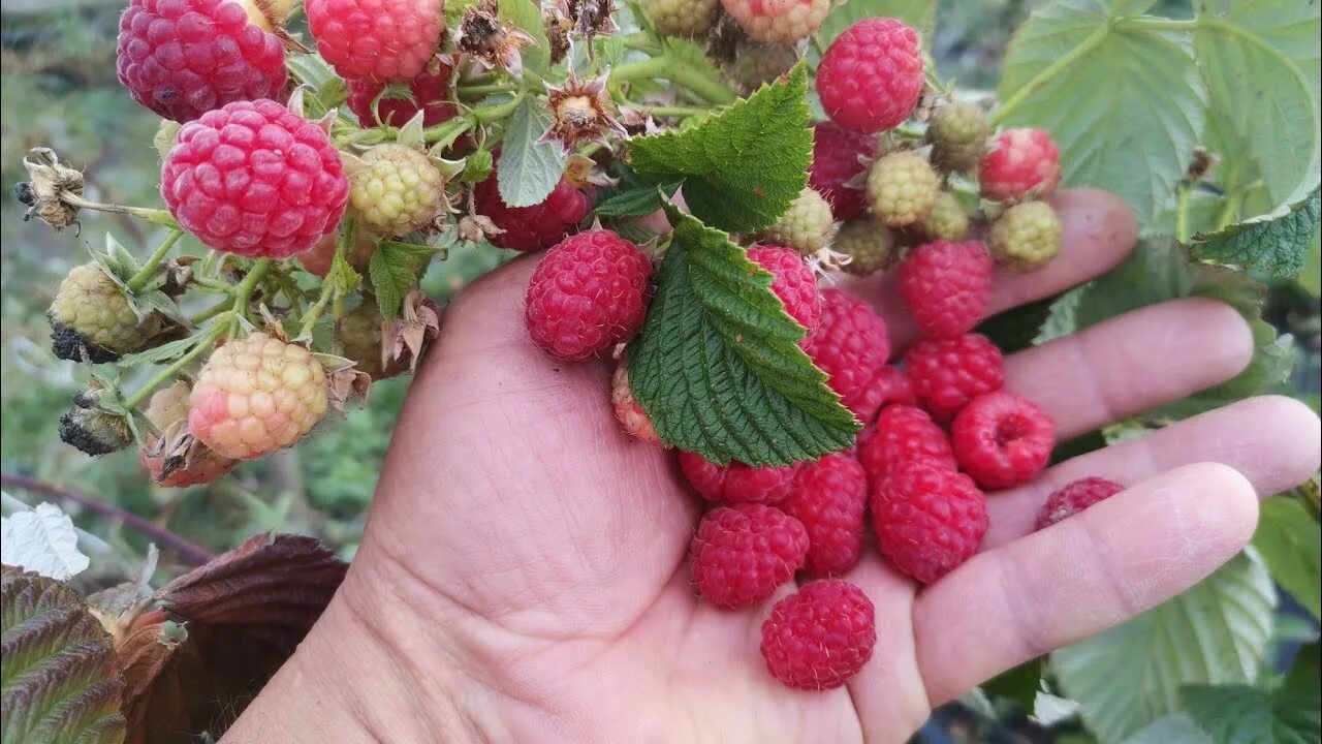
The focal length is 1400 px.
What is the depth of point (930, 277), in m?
0.284
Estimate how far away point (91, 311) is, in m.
0.221
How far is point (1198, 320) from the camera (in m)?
0.301
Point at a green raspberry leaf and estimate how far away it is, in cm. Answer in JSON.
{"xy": [730, 361], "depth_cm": 23.6}
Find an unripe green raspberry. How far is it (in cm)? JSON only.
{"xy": [95, 318], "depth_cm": 22.1}
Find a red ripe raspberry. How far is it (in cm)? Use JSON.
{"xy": [255, 180], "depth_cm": 20.3}
